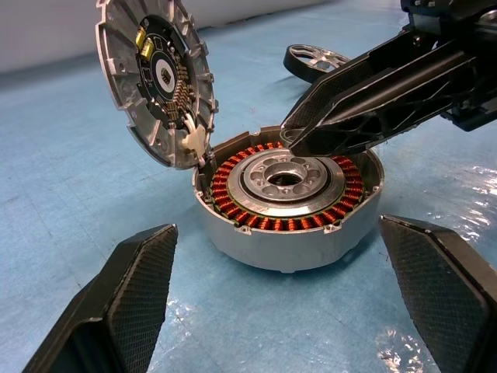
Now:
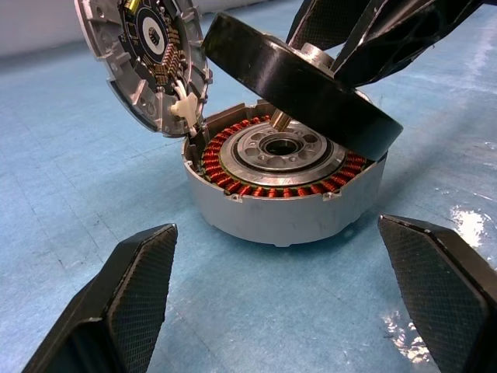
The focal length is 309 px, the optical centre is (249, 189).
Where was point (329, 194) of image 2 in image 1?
[330, 227]
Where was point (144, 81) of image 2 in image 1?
[158, 122]
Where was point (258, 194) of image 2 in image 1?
[265, 225]
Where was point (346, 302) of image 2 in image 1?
[347, 325]
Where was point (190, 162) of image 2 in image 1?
[201, 193]
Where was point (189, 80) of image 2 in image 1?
[197, 112]
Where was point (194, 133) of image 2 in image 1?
[203, 163]
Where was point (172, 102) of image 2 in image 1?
[182, 136]
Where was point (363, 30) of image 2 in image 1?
moved
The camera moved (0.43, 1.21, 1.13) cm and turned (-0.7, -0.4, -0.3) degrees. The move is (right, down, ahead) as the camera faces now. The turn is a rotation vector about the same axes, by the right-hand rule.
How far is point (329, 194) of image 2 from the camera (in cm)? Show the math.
Same point in image 1: (330, 227)
Lens distortion: small
Corrected for the turn = (330, 227) rotated by (0.7, 0.4, 0.3) degrees = (332, 224)
Shift in y = 224 - 194 = 30 px
Pixels from centre = 224 - 189 = 35 px
Depth = (focal length * move down - pixels from centre * move ahead) / shift = (309 * 1.21 - 35 * 1.13) / 30 = (373.89 - 39.55) / 30 = 334.34 / 30 = 11.1 cm
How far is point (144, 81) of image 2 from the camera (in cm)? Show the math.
Same point in image 1: (158, 122)
Lens distortion: small
Corrected for the turn = (158, 122) rotated by (0.7, 0.4, 0.3) degrees = (160, 118)
Shift in y = 118 - 81 = 37 px
Pixels from centre = 118 - 189 = -71 px
Depth = (focal length * move down - pixels from centre * move ahead) / shift = (309 * 1.21 - (-71) * 1.13) / 37 = (373.89 - (-80.23)) / 37 = 454.12 / 37 = 12.3 cm
